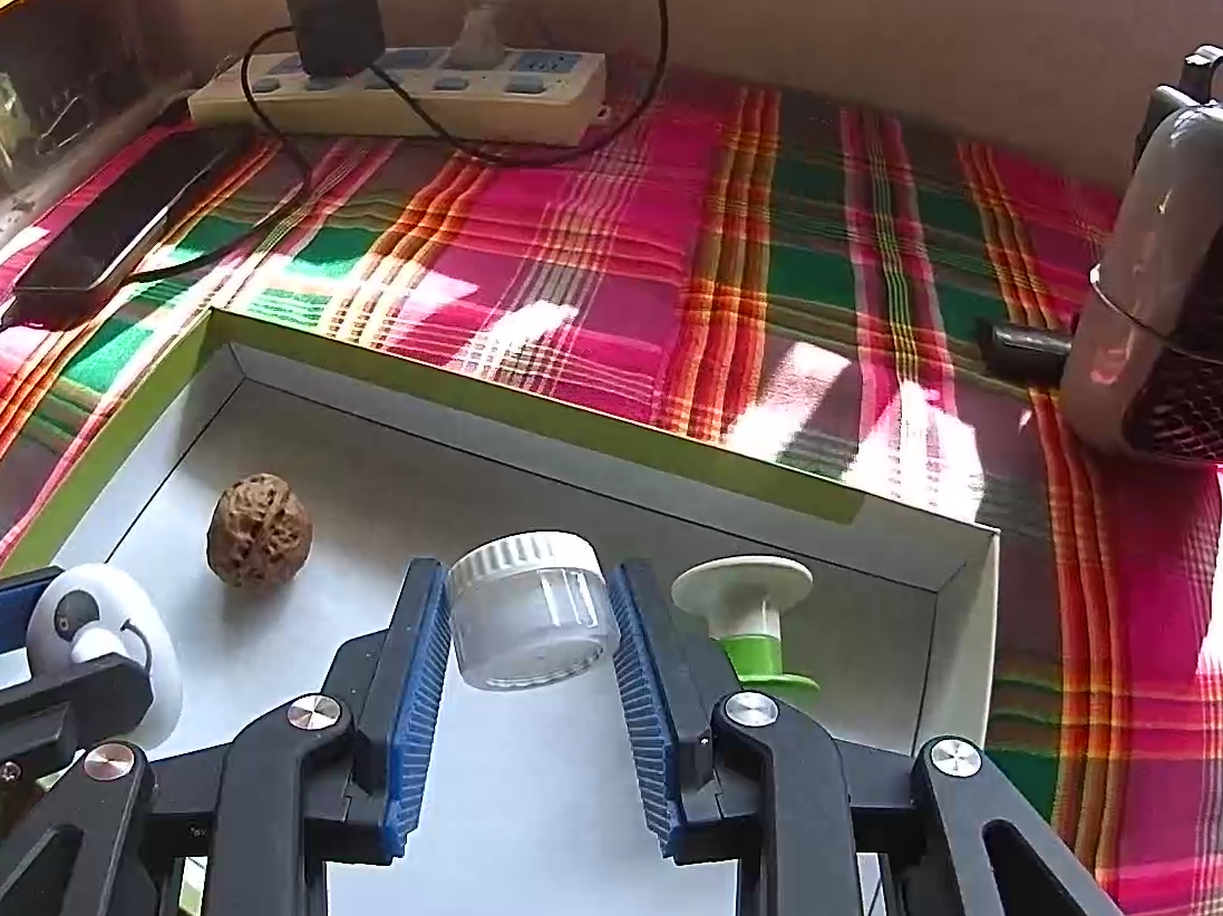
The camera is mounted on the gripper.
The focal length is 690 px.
### what is distance of the small white-lidded jar at 530,598 to the camera
Roughly is fine.
0.10m

